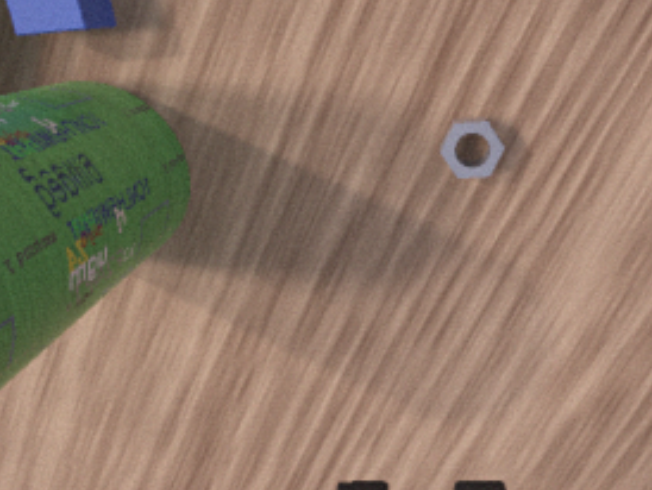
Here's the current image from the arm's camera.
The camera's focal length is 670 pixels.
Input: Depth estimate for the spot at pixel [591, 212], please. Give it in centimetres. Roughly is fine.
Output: About 23 cm from the camera.
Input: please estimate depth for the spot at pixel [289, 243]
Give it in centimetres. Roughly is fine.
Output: It's about 26 cm away.
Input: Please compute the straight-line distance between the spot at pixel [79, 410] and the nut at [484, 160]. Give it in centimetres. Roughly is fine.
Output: Straight line: 20 cm.
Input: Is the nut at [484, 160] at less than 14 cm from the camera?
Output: No.
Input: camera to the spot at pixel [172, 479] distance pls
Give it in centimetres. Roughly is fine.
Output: About 31 cm.
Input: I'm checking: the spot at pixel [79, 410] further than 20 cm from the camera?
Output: Yes.
